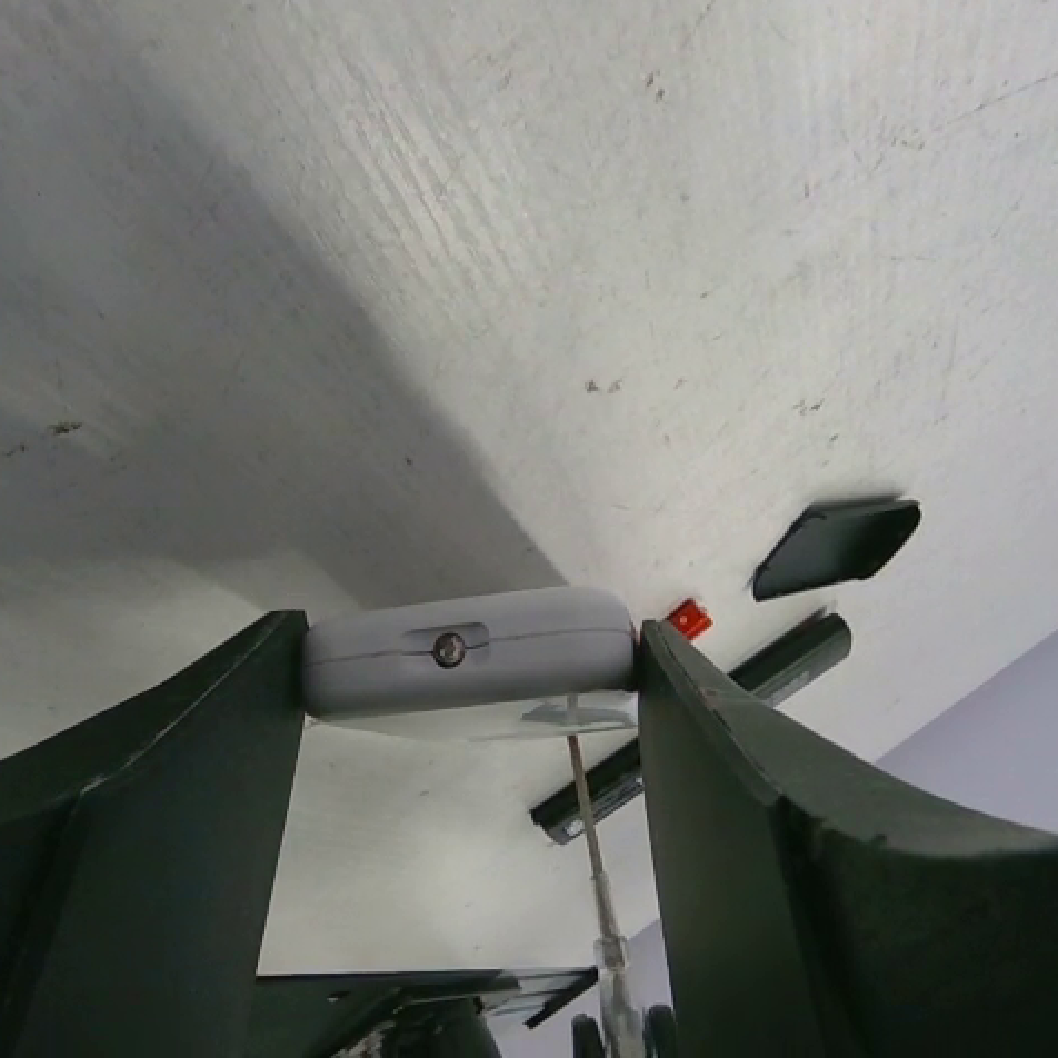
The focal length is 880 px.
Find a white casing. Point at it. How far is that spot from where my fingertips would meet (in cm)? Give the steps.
Where the fingertips would meet: pixel (466, 635), depth ≈ 14.9 cm
White casing: pixel (547, 645), depth ≈ 13.1 cm
Ahead = object depth - fingertip depth = 13.1 - 14.9 = -1.8 cm
Right of the fingertips ≈ 1.3 cm
Down from the fingertips ≈ 0.0 cm
Total distance = √(ahead² + right² + down²) = √((-1.8)² + 1.3² + 0.0²) = 2.2 cm
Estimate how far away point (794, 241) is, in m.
0.17
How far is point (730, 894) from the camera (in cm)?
8.1
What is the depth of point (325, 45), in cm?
10.3
